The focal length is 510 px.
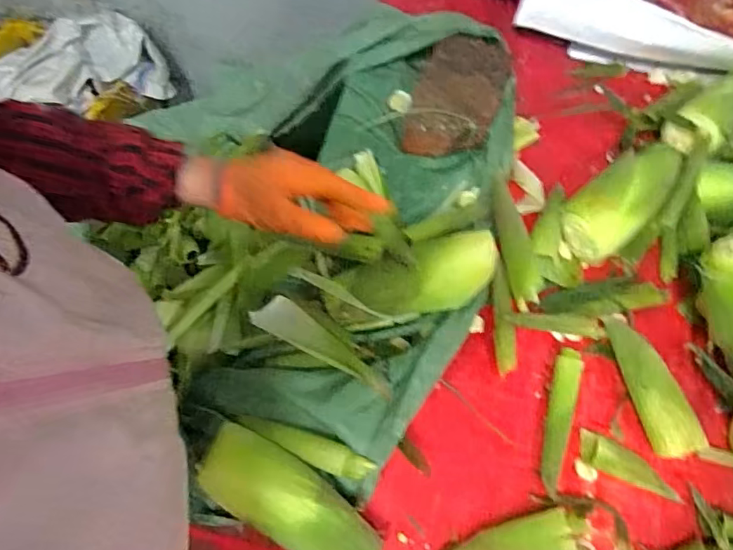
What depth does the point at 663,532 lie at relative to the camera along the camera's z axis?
53.1 centimetres

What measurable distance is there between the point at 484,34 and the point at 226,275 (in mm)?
502

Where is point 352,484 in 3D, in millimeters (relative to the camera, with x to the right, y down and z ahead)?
(-14, 208, 509)

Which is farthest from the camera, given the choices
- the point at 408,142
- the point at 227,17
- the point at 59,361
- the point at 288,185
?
the point at 227,17

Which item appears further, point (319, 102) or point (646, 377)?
point (319, 102)

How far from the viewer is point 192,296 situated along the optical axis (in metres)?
0.726

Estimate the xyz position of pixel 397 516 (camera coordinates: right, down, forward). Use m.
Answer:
(0.032, 0.249, 0.528)

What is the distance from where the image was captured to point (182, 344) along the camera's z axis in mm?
700

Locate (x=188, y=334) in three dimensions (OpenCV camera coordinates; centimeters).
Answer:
(-24.5, 8.2, 70.4)

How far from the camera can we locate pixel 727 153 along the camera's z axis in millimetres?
643

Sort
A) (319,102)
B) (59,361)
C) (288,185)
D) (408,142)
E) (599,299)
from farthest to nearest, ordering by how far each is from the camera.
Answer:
(319,102)
(408,142)
(599,299)
(288,185)
(59,361)

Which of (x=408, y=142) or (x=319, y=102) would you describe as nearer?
(x=408, y=142)

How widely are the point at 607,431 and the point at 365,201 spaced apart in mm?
367

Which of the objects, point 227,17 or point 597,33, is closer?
point 597,33

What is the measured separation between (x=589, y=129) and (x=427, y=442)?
469 millimetres

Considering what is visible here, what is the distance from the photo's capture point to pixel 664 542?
529mm

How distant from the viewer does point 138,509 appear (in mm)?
293

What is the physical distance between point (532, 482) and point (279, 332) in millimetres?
317

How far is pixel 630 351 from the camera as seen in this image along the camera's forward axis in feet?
1.867

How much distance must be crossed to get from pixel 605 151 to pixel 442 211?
24.3 cm

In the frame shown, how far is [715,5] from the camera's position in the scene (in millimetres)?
803

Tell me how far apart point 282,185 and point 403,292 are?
0.601 feet

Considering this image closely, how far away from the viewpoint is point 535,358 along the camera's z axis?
23.51 inches
